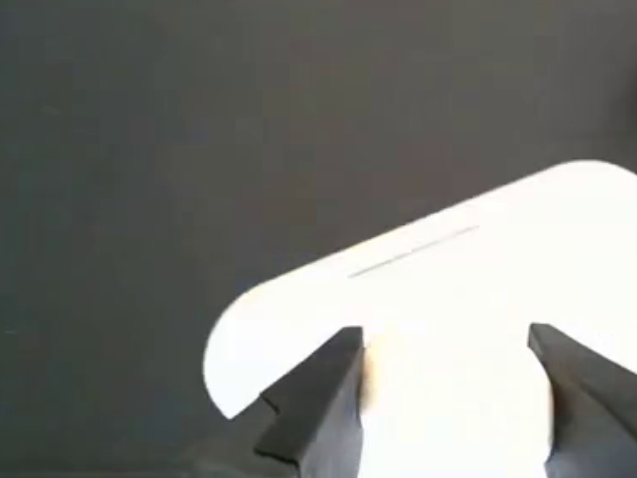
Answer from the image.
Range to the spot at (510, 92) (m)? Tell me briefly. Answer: That's 0.243m.
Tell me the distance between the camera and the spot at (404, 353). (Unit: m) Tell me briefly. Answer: Around 0.093m.
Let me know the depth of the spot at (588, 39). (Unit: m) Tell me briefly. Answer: About 0.242m from the camera.
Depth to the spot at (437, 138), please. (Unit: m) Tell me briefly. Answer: It's about 0.243m away.
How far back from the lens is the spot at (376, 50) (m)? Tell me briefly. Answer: About 0.257m from the camera.
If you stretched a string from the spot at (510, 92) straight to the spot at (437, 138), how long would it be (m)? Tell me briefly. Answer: That's roughly 0.040m.
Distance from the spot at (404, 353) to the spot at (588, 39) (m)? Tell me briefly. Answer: It comes to 0.217m.
